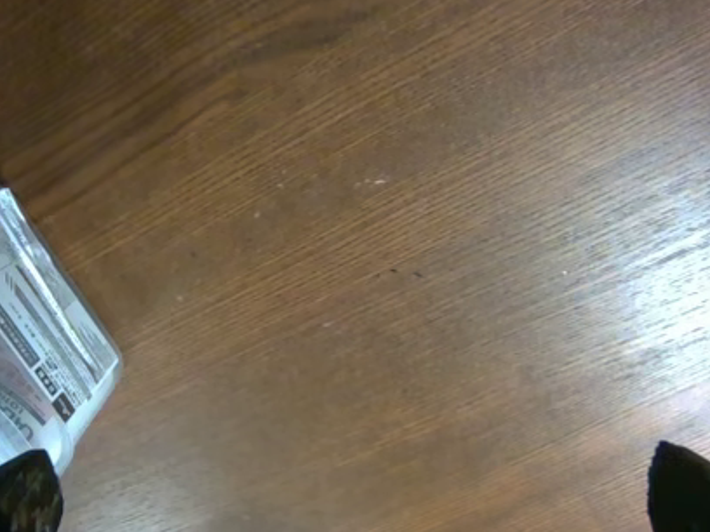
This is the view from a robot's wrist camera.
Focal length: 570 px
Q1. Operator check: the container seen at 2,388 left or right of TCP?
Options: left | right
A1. left

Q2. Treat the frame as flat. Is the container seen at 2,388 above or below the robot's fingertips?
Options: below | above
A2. above

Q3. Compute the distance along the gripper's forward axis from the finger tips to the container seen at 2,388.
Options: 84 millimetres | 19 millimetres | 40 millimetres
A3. 84 millimetres

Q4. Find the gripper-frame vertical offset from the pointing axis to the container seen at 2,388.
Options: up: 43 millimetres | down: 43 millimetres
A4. down: 43 millimetres

